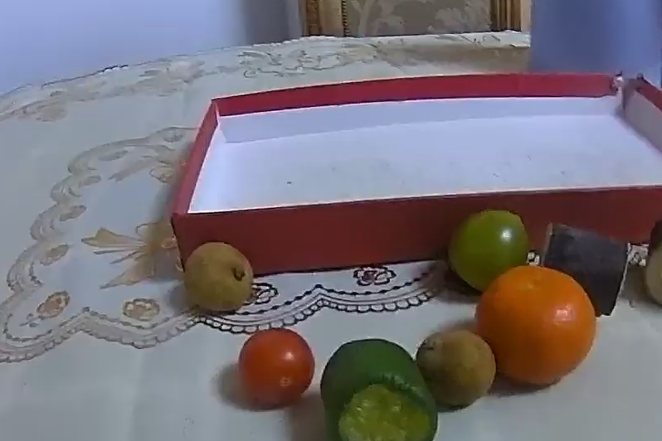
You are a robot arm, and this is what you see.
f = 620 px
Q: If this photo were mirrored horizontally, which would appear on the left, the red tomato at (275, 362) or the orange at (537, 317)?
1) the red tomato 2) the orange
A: 2
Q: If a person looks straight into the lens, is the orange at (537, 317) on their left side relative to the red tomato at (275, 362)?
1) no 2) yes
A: 2
